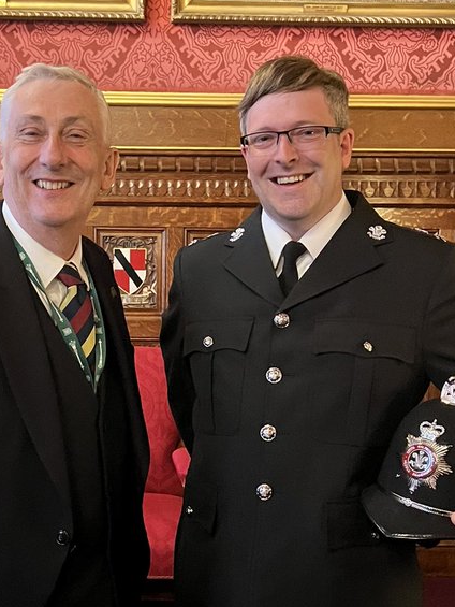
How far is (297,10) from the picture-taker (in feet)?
15.9

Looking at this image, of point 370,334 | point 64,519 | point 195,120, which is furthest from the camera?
point 195,120

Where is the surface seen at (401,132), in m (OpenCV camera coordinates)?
(0.95, -0.93, 5.02)

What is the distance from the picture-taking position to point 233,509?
1878mm

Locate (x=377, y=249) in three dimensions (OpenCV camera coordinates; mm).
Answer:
(315, -111, 1911)

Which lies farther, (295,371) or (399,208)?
(399,208)

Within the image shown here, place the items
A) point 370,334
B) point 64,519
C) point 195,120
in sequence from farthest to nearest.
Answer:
point 195,120 > point 370,334 > point 64,519

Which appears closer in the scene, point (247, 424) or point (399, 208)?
point (247, 424)

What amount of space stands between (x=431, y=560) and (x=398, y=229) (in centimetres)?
370

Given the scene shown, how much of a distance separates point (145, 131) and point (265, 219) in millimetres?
3022

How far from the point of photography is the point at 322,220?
1926 millimetres

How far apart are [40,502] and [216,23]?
3801mm

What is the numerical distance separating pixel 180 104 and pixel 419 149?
4.38 ft

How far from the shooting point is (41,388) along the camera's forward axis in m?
1.57

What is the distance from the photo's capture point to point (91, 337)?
70.0 inches

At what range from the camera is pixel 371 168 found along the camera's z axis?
4979mm

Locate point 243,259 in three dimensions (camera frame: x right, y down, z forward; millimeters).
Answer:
(32, -96, 1972)

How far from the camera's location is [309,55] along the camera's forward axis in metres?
4.87

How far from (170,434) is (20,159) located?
2.78 metres

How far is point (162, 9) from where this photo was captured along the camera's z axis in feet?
15.9

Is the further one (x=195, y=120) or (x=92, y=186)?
(x=195, y=120)

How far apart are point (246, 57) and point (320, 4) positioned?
18.5 inches

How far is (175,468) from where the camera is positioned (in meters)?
4.25
